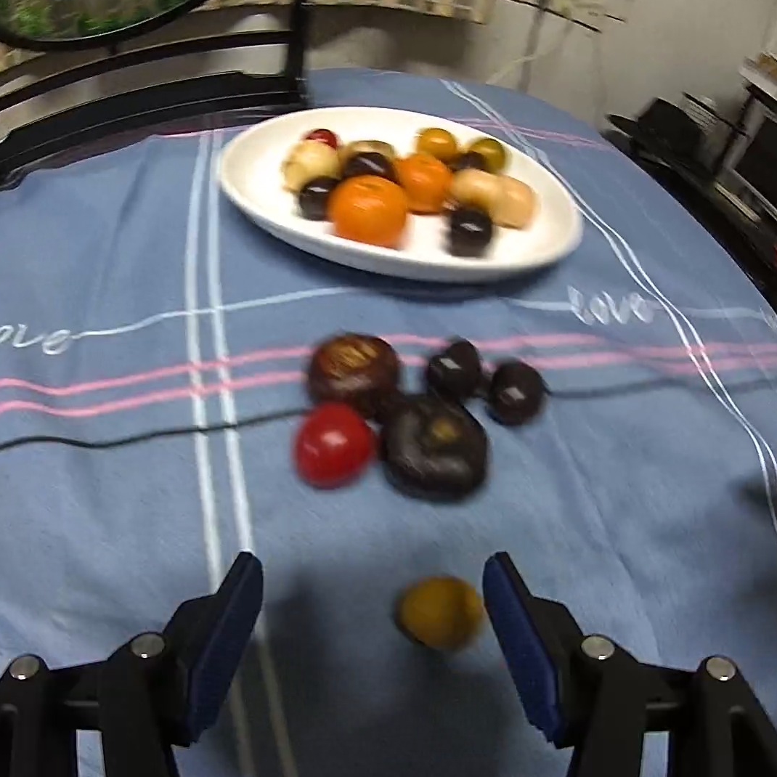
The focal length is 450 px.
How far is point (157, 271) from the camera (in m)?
0.23
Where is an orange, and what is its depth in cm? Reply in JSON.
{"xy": [369, 209], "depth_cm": 21.7}
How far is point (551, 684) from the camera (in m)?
0.07
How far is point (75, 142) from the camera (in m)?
0.28
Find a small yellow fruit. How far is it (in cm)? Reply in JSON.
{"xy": [440, 611], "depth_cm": 13.8}
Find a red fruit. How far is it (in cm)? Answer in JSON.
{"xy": [334, 442], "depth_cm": 16.2}
